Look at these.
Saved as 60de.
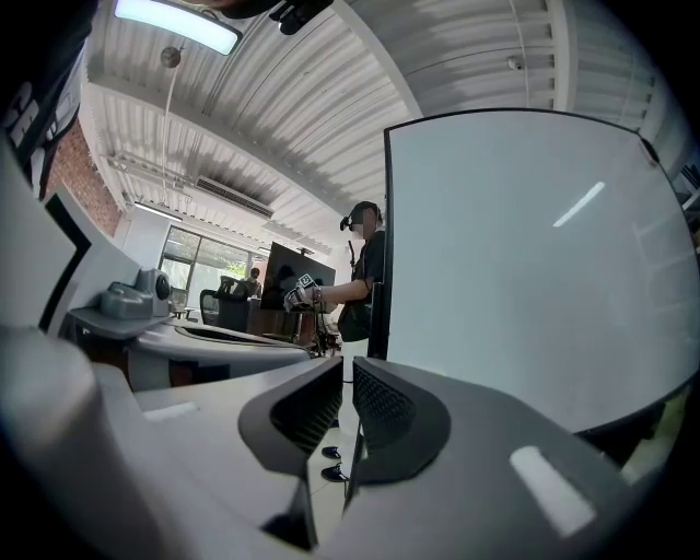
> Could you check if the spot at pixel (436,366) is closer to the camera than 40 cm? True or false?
True
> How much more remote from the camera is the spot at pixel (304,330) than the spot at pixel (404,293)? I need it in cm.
I'd say 173.4 cm.
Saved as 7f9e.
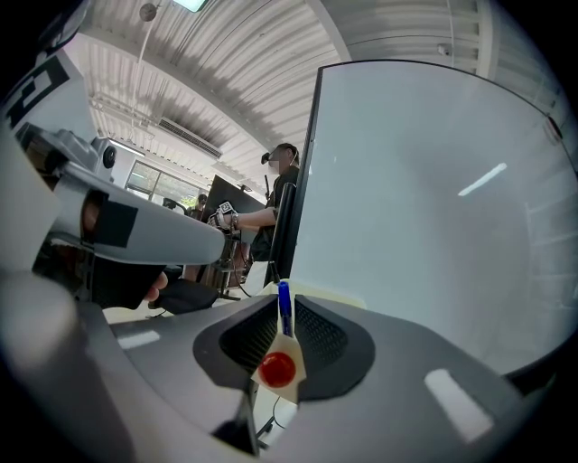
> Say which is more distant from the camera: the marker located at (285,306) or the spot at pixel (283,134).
The spot at pixel (283,134) is the more distant one.
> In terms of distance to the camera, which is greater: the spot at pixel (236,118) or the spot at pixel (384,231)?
I'd go with the spot at pixel (236,118).
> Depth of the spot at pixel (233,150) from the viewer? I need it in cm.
Roughly 260.7 cm from the viewpoint.
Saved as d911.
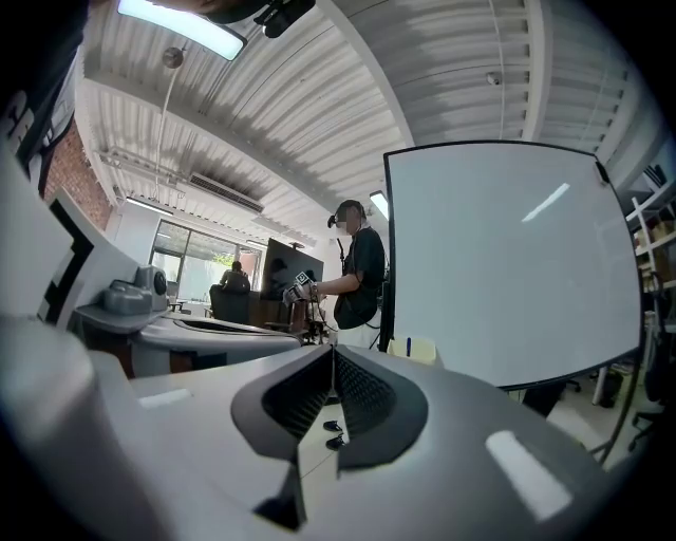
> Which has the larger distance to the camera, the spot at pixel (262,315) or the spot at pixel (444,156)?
The spot at pixel (262,315) is more distant.
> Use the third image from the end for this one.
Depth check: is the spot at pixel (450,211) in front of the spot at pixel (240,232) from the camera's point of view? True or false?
True
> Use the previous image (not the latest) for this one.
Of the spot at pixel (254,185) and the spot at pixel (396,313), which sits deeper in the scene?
It would be the spot at pixel (254,185).
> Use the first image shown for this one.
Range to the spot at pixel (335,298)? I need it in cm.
The depth is 85.3 cm.
